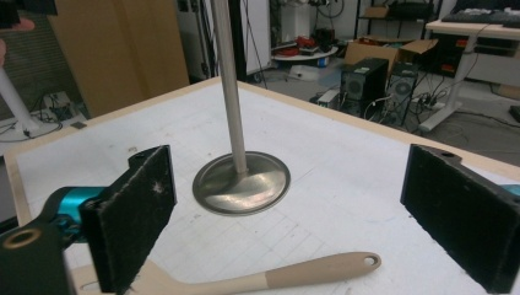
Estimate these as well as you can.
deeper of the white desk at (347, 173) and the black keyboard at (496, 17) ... the black keyboard
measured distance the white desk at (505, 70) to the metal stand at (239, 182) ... 184 centimetres
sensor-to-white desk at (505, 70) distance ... 149 centimetres
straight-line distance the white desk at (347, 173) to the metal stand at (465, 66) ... 175 centimetres
